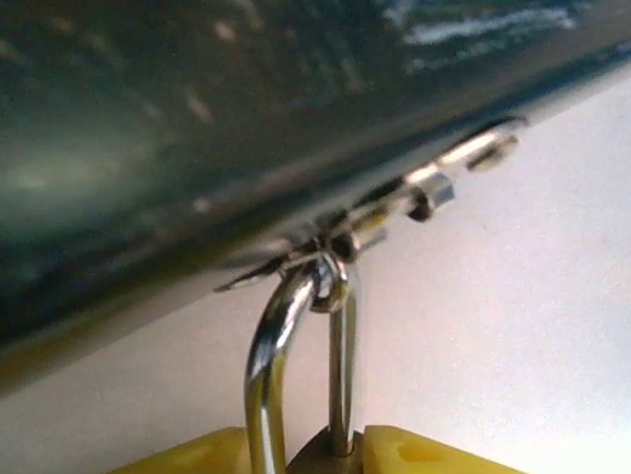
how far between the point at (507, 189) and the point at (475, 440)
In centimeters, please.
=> 8.3
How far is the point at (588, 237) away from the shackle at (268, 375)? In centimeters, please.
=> 17.9
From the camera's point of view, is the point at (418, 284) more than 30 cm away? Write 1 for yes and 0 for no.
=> 0
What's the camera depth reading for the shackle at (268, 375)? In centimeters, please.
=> 6.0
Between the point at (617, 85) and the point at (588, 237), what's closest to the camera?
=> point at (588, 237)
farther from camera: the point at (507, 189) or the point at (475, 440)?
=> point at (507, 189)
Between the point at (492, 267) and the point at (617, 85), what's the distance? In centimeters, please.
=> 14.8
